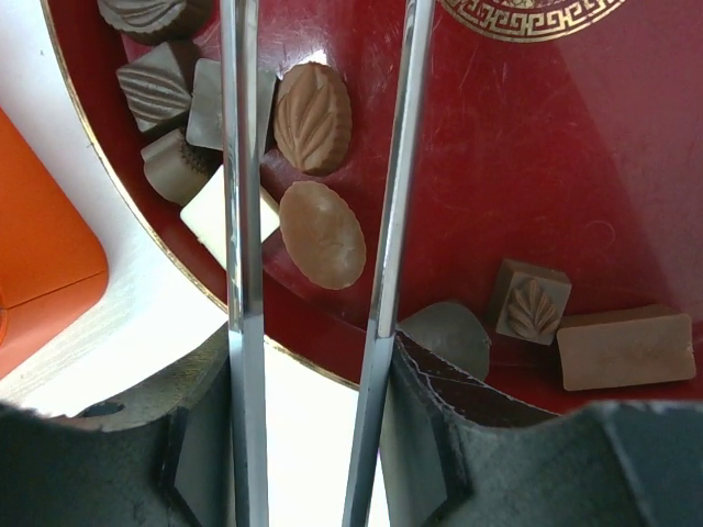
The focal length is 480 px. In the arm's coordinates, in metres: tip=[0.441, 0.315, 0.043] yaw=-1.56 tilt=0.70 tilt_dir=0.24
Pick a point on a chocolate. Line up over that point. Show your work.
Chocolate: at (313, 103)
Where the gripper would land: (323, 299)
Error right in the picture ≈ -0.001 m
Error up in the picture ≈ 0.066 m
Picture right, in the arm's axes = (cos(yaw), sin(yaw)) = (cos(-1.56), sin(-1.56)) = (0.011, -1.000)
Picture up, in the arm's axes = (-sin(yaw), cos(yaw)) = (1.000, 0.011)
Move = error right * picture right + error up * picture up = -0.001 * (0.011, -1.000) + 0.066 * (1.000, 0.011) = (0.066, 0.002) m
New position = tip + move = (0.441, 0.315) + (0.066, 0.002) = (0.507, 0.317) m
Distance to move = sqrt(0.066^2 + 0.002^2) = 0.066 m
Lined up to begin with (within 0.02 m)? 0.066 >= 0.02, so no
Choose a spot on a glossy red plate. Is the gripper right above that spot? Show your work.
Glossy red plate: at (601, 172)
Where the gripper would land: (323, 299)
Error right in the picture ≈ 0.086 m
Error up in the picture ≈ 0.045 m
Picture right, in the arm's axes = (cos(yaw), sin(yaw)) = (cos(-1.56), sin(-1.56)) = (0.011, -1.000)
Picture up, in the arm's axes = (-sin(yaw), cos(yaw)) = (1.000, 0.011)
Move = error right * picture right + error up * picture up = 0.086 * (0.011, -1.000) + 0.045 * (1.000, 0.011) = (0.046, -0.086) m
New position = tip + move = (0.441, 0.315) + (0.046, -0.086) = (0.487, 0.229) m
Distance to move = sqrt(0.046^2 + (-0.086)^2) = 0.098 m
Lined up (within 0.02 m)? 0.098 >= 0.02, so no
